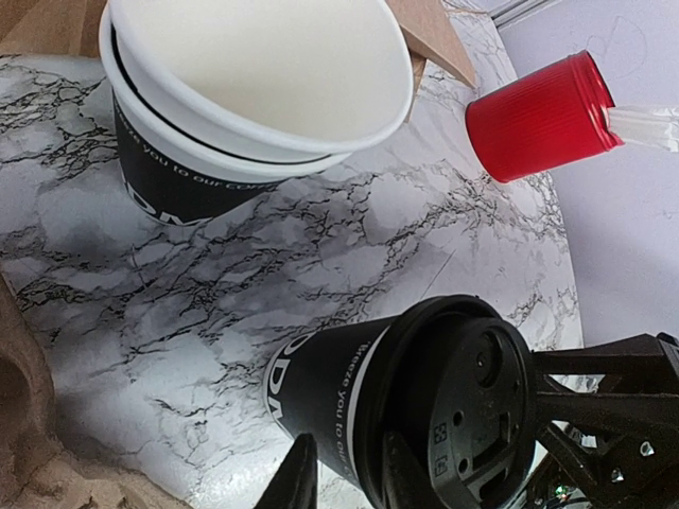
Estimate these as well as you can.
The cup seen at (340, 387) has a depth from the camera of 0.11 meters.
